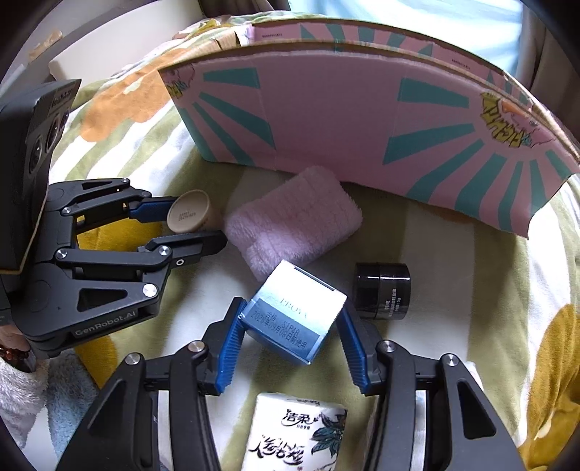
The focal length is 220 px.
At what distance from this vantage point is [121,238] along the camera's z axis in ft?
0.548

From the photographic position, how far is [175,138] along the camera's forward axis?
237 mm

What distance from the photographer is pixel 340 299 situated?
10.4 cm

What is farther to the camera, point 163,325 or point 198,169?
point 198,169

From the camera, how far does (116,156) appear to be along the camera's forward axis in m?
0.250

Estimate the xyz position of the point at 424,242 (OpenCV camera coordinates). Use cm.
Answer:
(10.3, -0.5, 14.8)

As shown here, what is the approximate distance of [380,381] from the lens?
0.065 metres

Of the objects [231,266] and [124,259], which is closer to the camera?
[124,259]

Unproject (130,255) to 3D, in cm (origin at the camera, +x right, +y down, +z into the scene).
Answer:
(-8.7, 0.4, 9.9)

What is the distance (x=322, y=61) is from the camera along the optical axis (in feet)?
0.326

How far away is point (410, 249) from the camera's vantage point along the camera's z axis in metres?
0.148

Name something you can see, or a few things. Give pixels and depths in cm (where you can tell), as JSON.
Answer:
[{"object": "blue-and-white carton", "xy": [293, 311], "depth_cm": 9.9}, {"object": "folded pink fluffy towel", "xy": [293, 225]}, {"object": "tissue pack", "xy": [297, 435]}, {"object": "black jar", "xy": [382, 290]}, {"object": "pink box", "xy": [344, 120]}]

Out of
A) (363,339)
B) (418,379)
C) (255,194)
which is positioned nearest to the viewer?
(418,379)

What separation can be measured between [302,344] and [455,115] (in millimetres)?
163

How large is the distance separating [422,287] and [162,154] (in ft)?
0.996

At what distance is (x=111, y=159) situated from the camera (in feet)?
0.808

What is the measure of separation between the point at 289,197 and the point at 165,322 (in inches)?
5.06

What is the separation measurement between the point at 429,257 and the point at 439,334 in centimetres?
5.8
